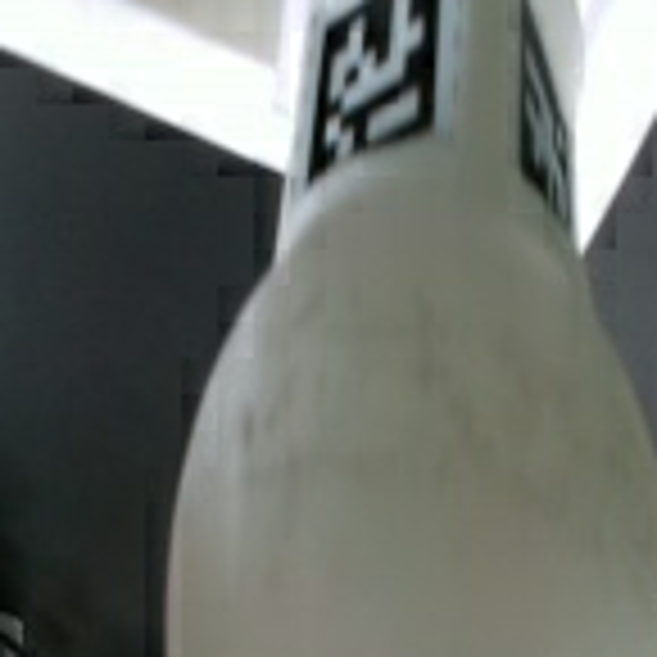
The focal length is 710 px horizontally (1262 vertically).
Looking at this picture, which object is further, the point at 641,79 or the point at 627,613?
the point at 641,79

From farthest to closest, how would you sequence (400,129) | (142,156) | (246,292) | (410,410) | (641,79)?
(246,292)
(142,156)
(641,79)
(400,129)
(410,410)

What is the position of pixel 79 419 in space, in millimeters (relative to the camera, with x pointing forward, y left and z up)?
(328, 114, -23)

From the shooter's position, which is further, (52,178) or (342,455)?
(52,178)

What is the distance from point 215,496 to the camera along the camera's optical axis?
7.7cm

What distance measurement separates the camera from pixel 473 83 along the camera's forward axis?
9.7 centimetres

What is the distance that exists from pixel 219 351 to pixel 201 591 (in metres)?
0.222

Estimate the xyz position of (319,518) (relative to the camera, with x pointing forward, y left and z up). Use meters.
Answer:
(0.071, 0.001, -0.011)

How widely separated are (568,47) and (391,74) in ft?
0.118

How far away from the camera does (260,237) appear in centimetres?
26.3

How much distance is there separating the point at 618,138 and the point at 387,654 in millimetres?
146

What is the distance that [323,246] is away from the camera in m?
0.084

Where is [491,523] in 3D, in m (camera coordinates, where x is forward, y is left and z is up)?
(0.062, -0.014, -0.010)

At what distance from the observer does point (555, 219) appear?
0.098 m

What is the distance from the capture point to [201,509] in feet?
0.258

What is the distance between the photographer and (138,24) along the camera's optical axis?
186mm

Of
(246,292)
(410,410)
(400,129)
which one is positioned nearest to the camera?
(410,410)

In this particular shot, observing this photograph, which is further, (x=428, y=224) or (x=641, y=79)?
(x=641, y=79)

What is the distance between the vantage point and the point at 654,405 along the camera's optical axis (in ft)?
0.943

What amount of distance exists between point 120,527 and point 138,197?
145 mm

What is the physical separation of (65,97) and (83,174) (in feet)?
0.067

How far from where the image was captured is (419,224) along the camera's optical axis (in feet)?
0.268

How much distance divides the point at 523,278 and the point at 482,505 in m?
0.023
